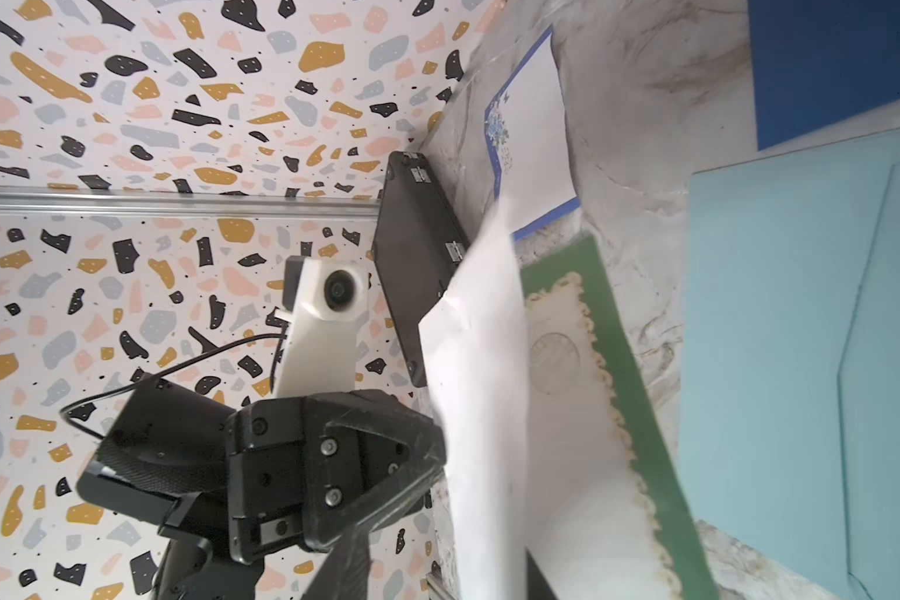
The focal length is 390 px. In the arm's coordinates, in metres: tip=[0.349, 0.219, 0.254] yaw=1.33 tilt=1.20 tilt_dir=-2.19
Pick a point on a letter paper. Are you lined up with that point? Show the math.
Letter paper: pixel (576, 399)
Spot straight below the gripper: (604, 499)
Offset right in the image ≈ -0.012 m
Offset up in the image ≈ 0.025 m
Image right, in the arm's axes = (cos(yaw), sin(yaw)) = (cos(1.33), sin(1.33)) = (0.238, 0.971)
Image up, in the arm's axes = (-sin(yaw), cos(yaw)) = (-0.971, 0.238)
Move = offset right × image right + offset up × image up = -0.012 × (0.238, 0.971) + 0.025 × (-0.971, 0.238) = (-0.027, -0.006) m
Goal = tip + move = (0.349, 0.219) + (-0.027, -0.006) = (0.322, 0.213) m
Distance to move = √((-0.027)² + (-0.006)²) = 0.028 m
Lined up (within 0.02 m)? 0.028 ≥ 0.02, so no
